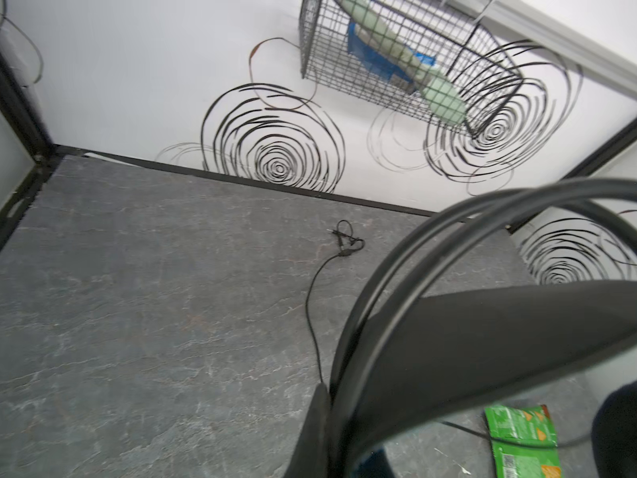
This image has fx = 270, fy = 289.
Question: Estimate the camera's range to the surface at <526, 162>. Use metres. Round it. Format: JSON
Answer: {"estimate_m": 0.65}

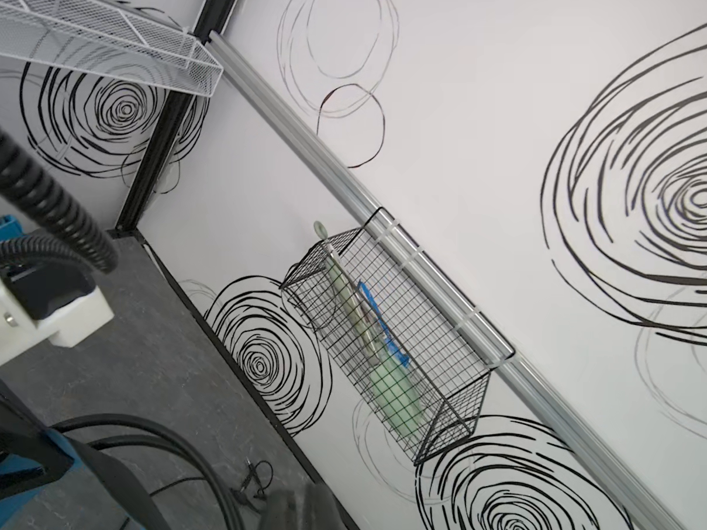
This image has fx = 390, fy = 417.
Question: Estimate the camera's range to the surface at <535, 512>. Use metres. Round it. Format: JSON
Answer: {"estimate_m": 0.61}

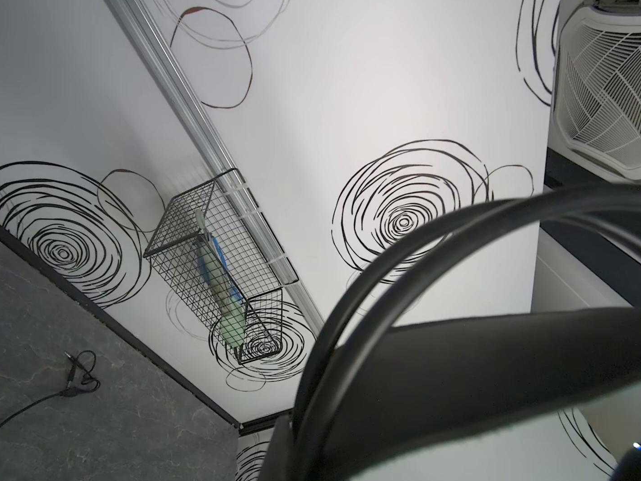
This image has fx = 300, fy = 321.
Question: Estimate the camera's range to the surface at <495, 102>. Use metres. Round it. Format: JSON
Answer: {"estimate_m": 0.52}

